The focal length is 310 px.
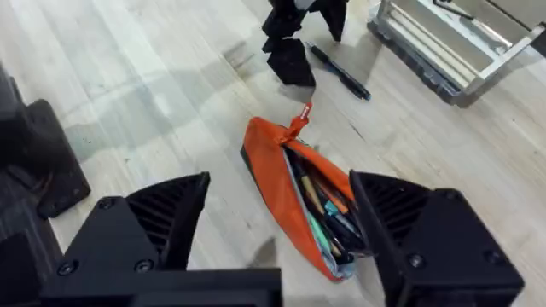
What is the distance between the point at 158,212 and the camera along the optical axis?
0.458ft

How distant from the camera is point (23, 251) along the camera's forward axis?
1.450ft

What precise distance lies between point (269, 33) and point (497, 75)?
1.187 ft

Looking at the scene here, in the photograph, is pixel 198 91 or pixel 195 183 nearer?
pixel 195 183

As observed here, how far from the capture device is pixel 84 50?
566 mm

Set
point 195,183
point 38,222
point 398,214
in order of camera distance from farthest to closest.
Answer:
point 38,222 > point 195,183 > point 398,214

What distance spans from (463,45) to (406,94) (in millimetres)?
98

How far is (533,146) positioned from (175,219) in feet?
1.682

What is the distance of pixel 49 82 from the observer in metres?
0.548

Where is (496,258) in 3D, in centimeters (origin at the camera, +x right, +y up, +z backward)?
(7.3, -3.7, -10.4)

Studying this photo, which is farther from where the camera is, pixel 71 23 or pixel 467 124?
pixel 71 23

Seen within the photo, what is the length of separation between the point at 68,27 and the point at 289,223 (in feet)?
1.838

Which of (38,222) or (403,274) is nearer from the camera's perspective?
(403,274)

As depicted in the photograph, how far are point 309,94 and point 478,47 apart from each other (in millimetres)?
237

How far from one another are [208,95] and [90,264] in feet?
1.404

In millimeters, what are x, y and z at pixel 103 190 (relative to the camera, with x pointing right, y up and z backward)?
(-261, -63, -471)

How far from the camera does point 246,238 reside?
0.430 metres

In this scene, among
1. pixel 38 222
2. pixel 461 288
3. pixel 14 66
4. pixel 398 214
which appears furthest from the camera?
pixel 14 66

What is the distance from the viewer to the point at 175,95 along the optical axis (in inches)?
20.38

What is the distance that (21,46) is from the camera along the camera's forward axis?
1.908ft

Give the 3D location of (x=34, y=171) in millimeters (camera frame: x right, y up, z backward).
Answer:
(-364, -34, -468)

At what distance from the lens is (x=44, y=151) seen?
0.460m

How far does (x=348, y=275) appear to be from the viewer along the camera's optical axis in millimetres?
365
